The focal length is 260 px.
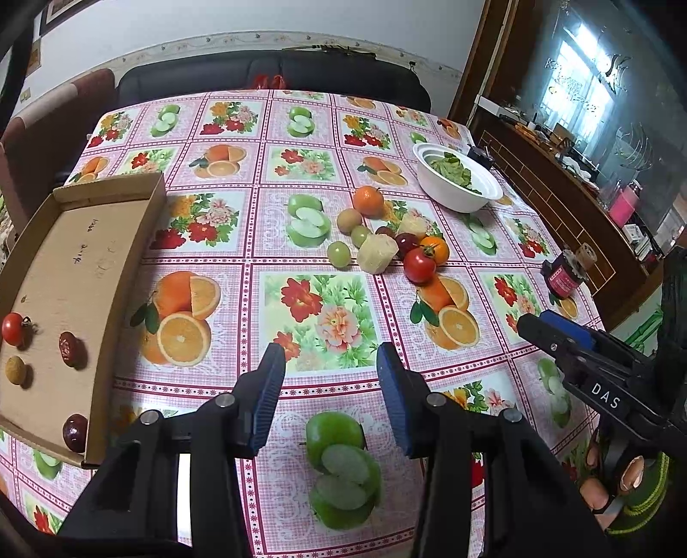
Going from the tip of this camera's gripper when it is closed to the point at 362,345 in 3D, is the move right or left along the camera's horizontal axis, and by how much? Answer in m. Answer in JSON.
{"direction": "right", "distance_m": 0.026}

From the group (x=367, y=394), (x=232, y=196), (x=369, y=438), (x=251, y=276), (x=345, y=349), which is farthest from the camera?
(x=232, y=196)

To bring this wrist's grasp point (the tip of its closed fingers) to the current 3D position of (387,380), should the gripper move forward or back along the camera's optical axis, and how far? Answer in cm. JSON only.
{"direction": "back", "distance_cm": 3.3}

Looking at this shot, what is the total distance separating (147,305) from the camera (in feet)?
0.62

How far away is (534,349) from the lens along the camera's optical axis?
22.9 centimetres

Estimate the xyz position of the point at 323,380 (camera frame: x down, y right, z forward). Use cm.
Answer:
(7.3, -0.5, 18.5)

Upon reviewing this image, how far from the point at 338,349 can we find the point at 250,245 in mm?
132

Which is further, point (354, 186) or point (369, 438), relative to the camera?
point (354, 186)

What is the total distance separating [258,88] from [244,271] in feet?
4.08

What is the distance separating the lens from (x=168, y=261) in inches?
8.72

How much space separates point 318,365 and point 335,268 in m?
0.10

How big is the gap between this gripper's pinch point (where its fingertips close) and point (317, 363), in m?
0.07

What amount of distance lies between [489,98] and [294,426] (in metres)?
1.64

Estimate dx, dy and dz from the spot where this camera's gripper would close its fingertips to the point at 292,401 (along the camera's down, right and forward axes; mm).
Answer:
(49, -27, 42)

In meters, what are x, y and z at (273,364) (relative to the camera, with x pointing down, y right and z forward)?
(0.032, -0.022, 0.098)

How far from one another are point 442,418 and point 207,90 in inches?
61.39

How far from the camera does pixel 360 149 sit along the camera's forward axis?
0.41 m

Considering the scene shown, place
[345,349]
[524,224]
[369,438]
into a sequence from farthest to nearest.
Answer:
1. [524,224]
2. [345,349]
3. [369,438]

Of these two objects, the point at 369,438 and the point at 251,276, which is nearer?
the point at 369,438

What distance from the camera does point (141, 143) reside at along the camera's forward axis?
1.042ft

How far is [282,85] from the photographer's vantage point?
1.00m

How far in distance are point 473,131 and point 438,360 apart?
59.85 inches

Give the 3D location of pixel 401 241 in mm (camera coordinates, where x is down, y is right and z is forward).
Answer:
(-40, 72, 258)

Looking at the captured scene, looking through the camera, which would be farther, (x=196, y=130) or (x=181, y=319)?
(x=196, y=130)

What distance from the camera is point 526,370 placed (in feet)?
0.69

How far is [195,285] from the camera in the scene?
8.38 inches

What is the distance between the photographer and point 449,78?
50.06 inches
